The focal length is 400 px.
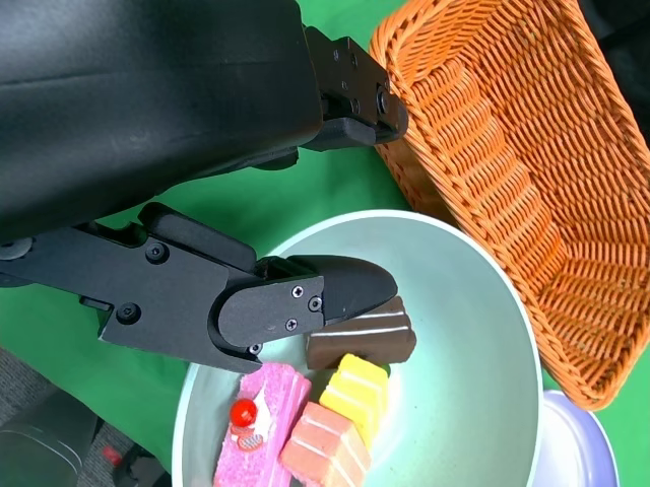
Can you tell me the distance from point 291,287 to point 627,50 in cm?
81.1

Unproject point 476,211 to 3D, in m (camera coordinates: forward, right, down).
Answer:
(0.240, 0.087, -0.020)

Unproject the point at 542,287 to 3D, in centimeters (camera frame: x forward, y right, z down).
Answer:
(36.0, 19.2, 3.9)

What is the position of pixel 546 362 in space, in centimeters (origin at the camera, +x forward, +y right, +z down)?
(25.6, 13.9, 7.7)

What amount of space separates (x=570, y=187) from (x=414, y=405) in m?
0.237

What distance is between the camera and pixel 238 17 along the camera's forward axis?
3.08 inches

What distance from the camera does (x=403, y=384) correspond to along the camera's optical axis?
0.952 feet

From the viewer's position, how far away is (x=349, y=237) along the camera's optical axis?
22.4 cm

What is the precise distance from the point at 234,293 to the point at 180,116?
57mm

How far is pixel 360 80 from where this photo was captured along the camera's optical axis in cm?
14.4

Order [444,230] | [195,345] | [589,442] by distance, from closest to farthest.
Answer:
[195,345]
[444,230]
[589,442]

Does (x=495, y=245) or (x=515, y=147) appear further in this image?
(x=515, y=147)

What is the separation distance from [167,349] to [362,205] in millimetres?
213

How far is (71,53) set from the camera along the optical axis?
0.058 metres

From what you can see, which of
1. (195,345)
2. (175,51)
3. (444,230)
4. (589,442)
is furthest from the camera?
(589,442)

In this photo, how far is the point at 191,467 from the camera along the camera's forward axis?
0.163 m

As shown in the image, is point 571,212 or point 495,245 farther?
point 571,212

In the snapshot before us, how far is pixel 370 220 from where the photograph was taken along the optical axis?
199 millimetres

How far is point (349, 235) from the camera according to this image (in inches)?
8.60

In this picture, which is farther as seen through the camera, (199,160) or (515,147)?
(515,147)

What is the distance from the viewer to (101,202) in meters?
0.068

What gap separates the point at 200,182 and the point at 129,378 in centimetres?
12.6

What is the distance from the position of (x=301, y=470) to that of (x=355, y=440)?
0.108 ft
